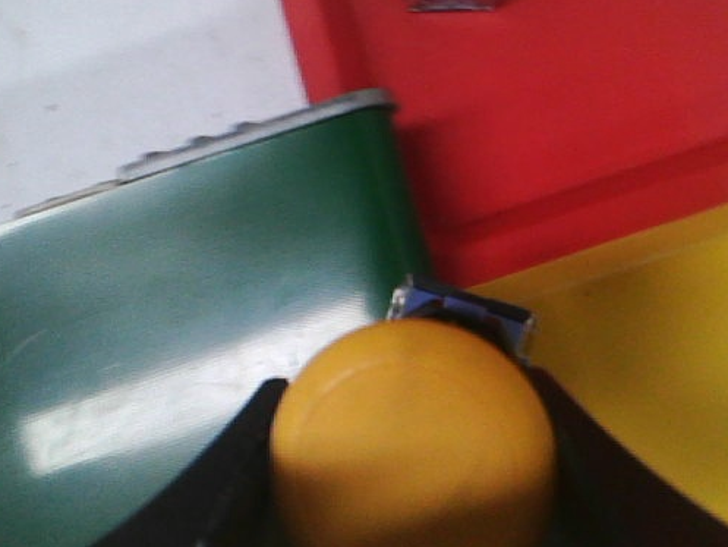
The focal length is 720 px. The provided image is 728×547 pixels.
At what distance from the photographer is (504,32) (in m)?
0.274

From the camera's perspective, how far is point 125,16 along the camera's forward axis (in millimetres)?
293

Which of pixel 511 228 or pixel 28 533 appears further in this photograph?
pixel 511 228

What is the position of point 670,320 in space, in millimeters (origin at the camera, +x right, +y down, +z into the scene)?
(111, 17, 259)

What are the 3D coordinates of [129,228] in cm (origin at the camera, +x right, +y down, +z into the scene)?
(-6.7, -1.3, 21.1)

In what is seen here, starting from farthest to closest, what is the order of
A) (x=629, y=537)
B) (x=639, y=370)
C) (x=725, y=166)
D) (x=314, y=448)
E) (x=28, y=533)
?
(x=639, y=370) > (x=725, y=166) > (x=28, y=533) > (x=314, y=448) > (x=629, y=537)

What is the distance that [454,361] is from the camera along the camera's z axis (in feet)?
0.300

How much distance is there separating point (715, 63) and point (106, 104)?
0.775 feet

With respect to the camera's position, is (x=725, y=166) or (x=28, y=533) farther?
(x=725, y=166)

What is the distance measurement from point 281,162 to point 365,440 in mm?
133

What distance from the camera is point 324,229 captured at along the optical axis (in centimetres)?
20.6

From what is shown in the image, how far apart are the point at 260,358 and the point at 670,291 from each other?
0.498 feet

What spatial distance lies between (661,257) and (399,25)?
133mm

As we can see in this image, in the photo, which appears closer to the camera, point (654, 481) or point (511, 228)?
point (654, 481)

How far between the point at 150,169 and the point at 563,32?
0.163 m

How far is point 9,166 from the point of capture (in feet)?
0.962

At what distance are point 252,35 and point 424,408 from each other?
0.764 ft

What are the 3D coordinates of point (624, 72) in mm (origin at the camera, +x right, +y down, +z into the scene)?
(99, -76, 267)

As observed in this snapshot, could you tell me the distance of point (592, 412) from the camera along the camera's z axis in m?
0.260

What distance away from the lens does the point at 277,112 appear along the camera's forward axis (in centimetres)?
28.4

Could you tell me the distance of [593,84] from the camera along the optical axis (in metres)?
0.268

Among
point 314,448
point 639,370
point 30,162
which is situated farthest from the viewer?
point 30,162

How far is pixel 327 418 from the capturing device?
0.295ft
